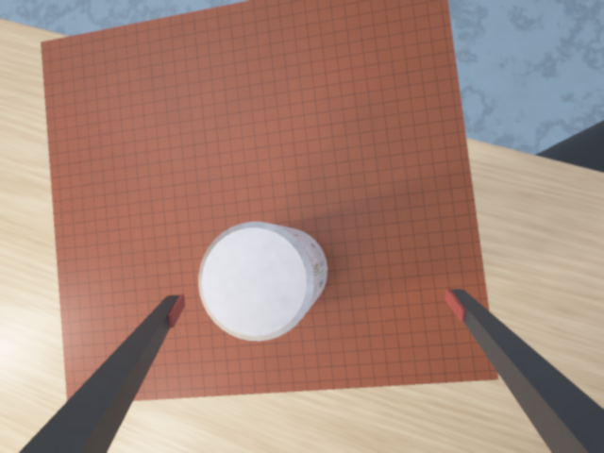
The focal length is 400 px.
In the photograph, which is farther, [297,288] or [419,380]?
[419,380]

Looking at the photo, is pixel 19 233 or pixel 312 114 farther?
pixel 19 233

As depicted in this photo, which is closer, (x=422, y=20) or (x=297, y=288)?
(x=297, y=288)

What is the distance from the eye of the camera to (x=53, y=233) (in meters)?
0.388

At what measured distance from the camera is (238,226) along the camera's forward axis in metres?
0.250

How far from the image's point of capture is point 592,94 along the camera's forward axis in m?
1.053

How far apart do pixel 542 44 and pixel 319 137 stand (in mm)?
1044

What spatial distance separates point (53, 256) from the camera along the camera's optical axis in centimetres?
38.7

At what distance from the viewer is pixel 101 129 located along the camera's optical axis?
385 mm

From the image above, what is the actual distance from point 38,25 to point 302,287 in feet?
5.025

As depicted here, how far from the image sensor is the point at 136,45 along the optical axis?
1.258 ft

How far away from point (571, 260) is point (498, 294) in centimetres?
6.3

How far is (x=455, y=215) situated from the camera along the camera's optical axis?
335 millimetres

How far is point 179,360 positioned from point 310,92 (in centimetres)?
26.9

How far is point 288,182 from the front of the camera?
0.357 metres

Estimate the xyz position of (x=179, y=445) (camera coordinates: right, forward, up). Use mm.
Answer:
(-111, 361, -199)

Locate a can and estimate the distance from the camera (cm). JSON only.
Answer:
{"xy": [260, 279], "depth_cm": 24.4}

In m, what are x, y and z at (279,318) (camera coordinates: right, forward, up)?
(-0.013, 0.242, -0.056)
